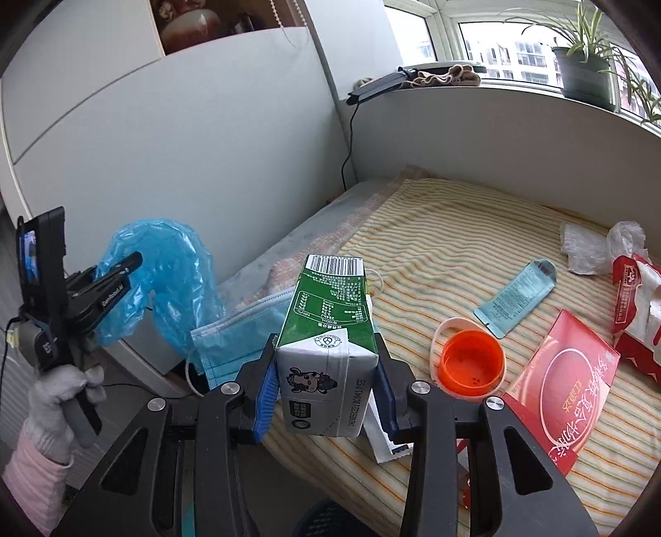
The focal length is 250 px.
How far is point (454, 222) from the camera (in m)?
0.292
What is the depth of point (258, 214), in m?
0.452
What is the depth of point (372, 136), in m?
0.450
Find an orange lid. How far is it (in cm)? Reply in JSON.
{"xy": [471, 368], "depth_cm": 14.6}
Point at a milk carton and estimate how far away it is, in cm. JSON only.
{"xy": [326, 355], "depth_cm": 9.0}
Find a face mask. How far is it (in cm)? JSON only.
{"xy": [226, 343], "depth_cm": 22.8}
